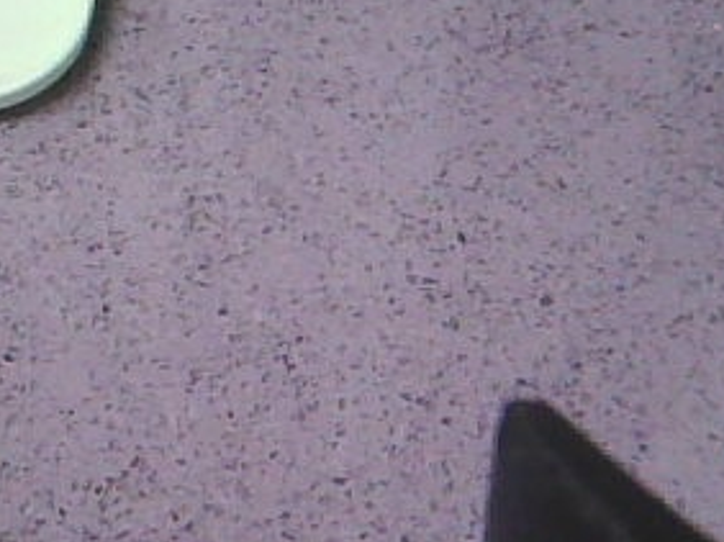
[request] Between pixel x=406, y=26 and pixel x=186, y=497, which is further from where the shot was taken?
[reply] Between pixel x=186, y=497 and pixel x=406, y=26, the object deeper in the scene is pixel x=406, y=26.
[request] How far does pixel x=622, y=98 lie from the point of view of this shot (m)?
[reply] The distance from the camera to pixel x=622, y=98 is 0.368 m.
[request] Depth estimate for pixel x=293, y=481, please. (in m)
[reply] The depth at pixel x=293, y=481 is 0.303 m.
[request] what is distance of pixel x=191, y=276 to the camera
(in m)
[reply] Along the camera's viewing axis, pixel x=191, y=276 is 0.328 m out.
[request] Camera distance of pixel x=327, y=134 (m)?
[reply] Relative to the camera, pixel x=327, y=134 sits at a depth of 0.354 m.
